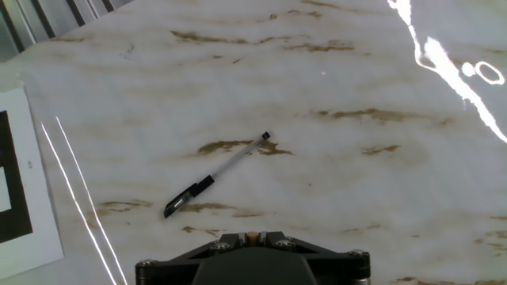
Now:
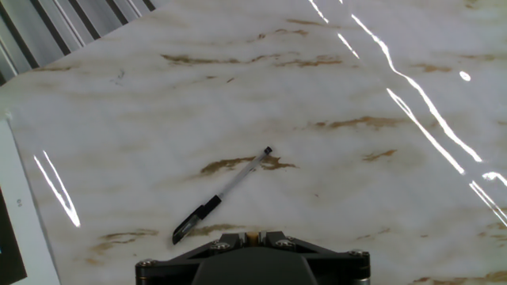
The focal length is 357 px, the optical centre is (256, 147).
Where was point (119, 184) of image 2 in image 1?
[120, 155]
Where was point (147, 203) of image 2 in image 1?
[145, 176]
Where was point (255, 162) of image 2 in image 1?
[252, 146]
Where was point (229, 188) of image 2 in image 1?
[223, 170]
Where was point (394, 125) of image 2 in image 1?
[401, 120]
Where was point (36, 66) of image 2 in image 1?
[53, 35]
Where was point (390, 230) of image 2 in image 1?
[381, 227]
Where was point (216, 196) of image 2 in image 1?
[210, 176]
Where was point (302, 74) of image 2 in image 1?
[310, 59]
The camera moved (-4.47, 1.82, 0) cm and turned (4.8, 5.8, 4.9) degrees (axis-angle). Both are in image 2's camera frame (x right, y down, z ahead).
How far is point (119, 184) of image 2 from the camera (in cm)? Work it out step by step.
Same point in image 1: (120, 155)
Lens distortion: small
With the camera's turn undone = (120, 155) rotated by (-4.8, -5.8, -4.9) degrees = (78, 200)
Parallax in x = 78 - 119 = -41 px
Pixels from centre = 78 - 256 = -178 px
Depth = (focal length × move right - pixels from centre × move ahead) / parallax = (357 × (-4.47) - (-178) × 0) / (-41) = (-1595.79 - 0) / (-41) = -1595.79 / (-41) = 38.9 cm
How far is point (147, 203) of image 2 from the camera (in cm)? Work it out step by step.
Same point in image 1: (145, 176)
Lens distortion: small
With the camera's turn undone = (145, 176) rotated by (-4.8, -5.8, -4.9) degrees = (107, 220)
Parallax in x = 107 - 147 = -40 px
Pixels from centre = 107 - 256 = -149 px
Depth = (focal length × move right - pixels from centre × move ahead) / parallax = (357 × (-4.47) - (-149) × 0) / (-40) = (-1595.79 - 0) / (-40) = -1595.79 / (-40) = 39.9 cm
